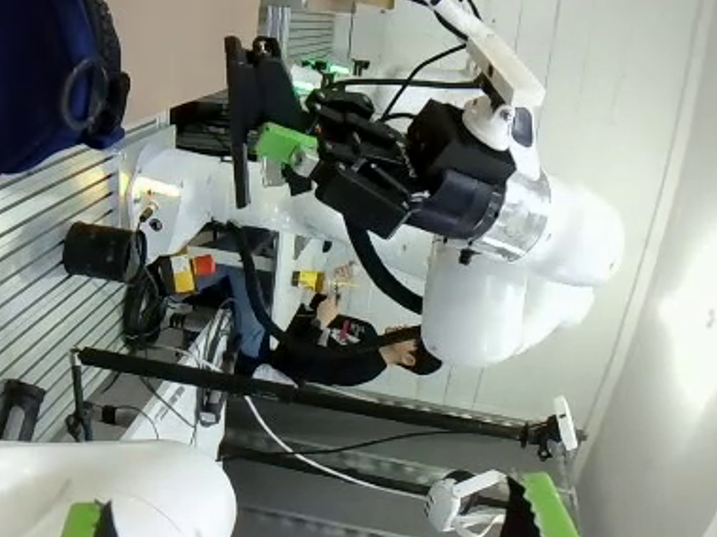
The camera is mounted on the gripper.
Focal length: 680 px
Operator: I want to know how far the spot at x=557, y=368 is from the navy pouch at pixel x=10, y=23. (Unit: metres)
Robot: Approx. 3.80 m
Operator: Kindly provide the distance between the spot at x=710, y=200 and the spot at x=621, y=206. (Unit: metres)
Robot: Approx. 0.60 m
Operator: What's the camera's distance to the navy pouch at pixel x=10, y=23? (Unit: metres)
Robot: Approx. 0.32 m
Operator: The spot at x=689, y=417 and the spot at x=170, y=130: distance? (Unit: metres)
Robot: Approx. 2.49 m
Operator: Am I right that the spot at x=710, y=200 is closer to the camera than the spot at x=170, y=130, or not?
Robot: No
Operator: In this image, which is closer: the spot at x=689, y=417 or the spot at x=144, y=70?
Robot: The spot at x=144, y=70
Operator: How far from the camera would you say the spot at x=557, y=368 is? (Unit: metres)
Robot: Approx. 3.81 m
